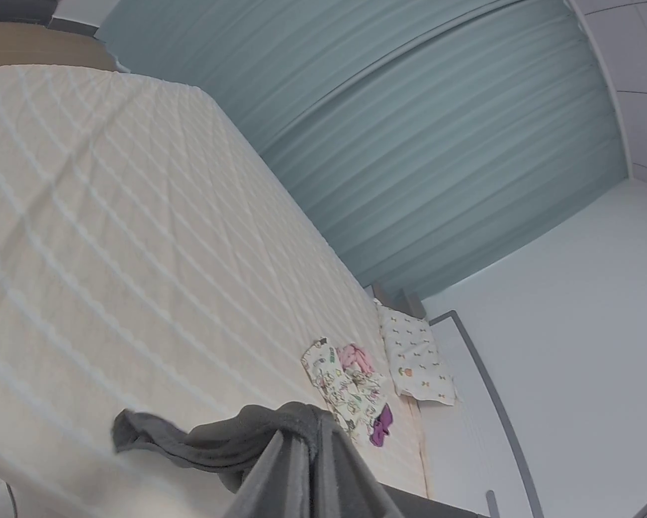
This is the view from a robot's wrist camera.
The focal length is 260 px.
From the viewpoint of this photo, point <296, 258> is 3.3ft away.
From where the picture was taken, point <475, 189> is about 5.4ft away.
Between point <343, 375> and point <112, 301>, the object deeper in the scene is point <343, 375>.
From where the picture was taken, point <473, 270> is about 6.3ft away.
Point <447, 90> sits 4.6ft from the camera.
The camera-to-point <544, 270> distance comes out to 4.8ft.
